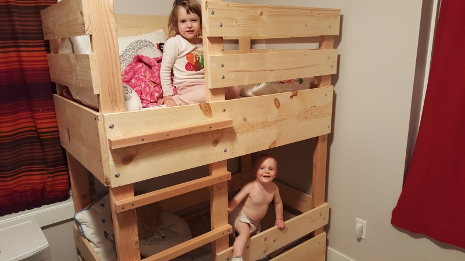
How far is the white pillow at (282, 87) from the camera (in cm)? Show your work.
Edges: (240, 92), (314, 82)
Actual span ≈ 33.6 cm
Span in the image = sqrt((314 - 240)^2 + (92 - 82)^2) = 75 px
Focal length ≈ 330 px
Depth = focal length * actual span / span in the image = 330 * 33.6 / 75 = 147.8 cm
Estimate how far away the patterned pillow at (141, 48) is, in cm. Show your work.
Edges: (118, 50), (166, 41)
Actual span ≈ 24.1 cm
Span in the image = sqrt((166 - 118)^2 + (50 - 41)^2) = 49 px
Depth = focal length * actual span / span in the image = 330 * 24.1 / 49 = 162.3 cm
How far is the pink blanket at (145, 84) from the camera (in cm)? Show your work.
Edges: (142, 55), (142, 107)
Actual span ≈ 23.5 cm
Span in the image = 107 - 55 = 52 px
Depth = focal length * actual span / span in the image = 330 * 23.5 / 52 = 149.1 cm
